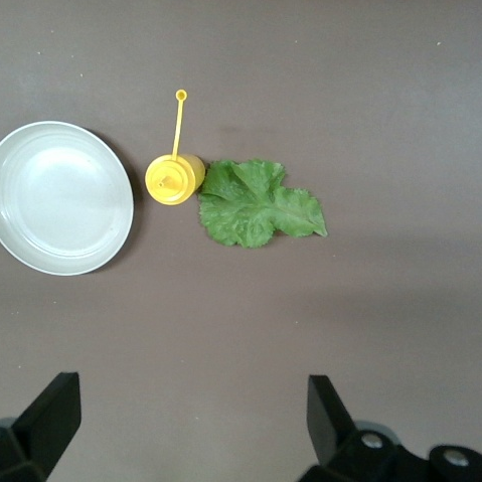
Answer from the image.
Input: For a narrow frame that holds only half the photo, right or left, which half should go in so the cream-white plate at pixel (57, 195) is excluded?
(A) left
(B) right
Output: B
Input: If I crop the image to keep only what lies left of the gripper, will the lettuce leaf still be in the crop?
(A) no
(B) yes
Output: A
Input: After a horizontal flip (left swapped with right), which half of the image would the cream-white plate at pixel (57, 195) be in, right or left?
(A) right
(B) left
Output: A
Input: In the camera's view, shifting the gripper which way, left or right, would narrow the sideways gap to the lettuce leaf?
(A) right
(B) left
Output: A
